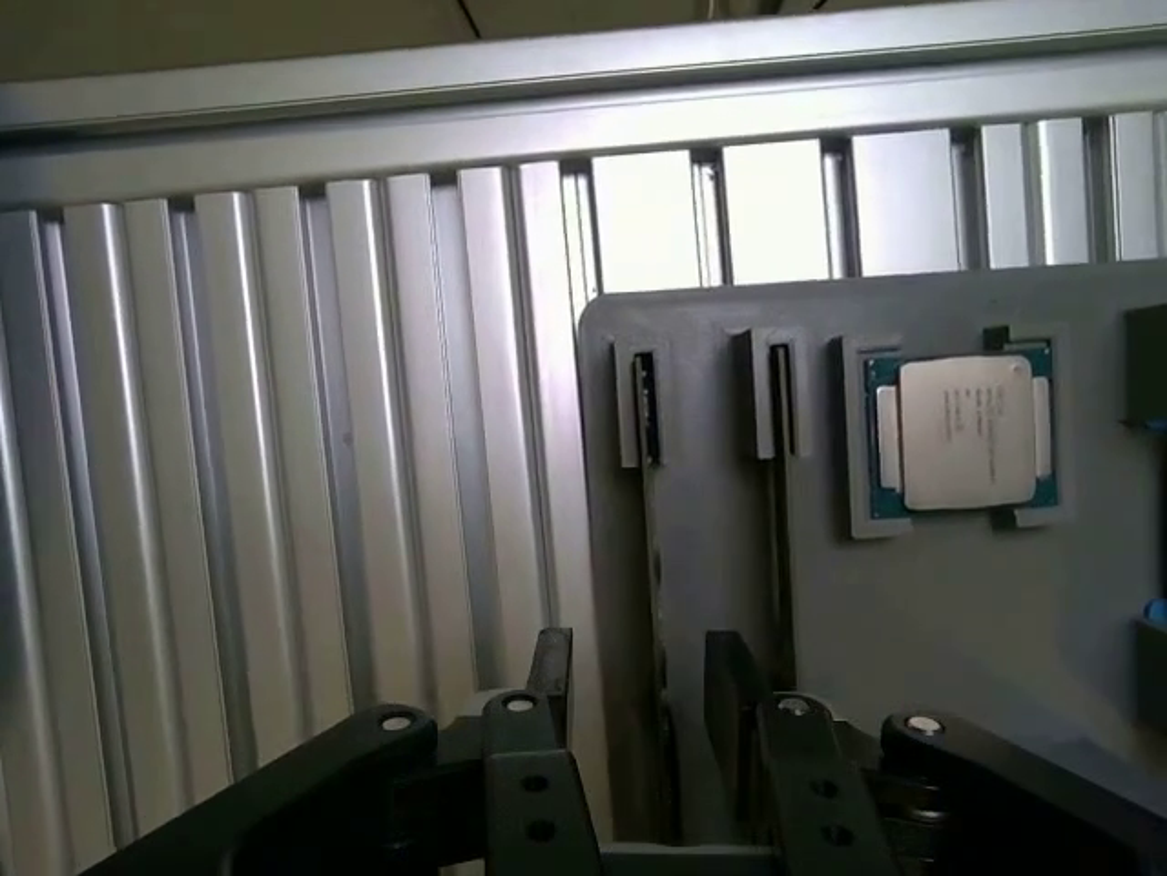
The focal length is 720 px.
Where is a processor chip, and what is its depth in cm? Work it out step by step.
Location: (970, 438)
Endpoints: (964, 358), (974, 506)
Span in pixels = √((974 - 964)² + (506 - 358)²) = 148 px
Physical span ≈ 4.2 cm
Distance = focal length · physical span / span in pixels = 720 · 4.2 / 148 = 20.4 cm
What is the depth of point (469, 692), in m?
0.225
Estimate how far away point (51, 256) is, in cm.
22.0
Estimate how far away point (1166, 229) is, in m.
0.221
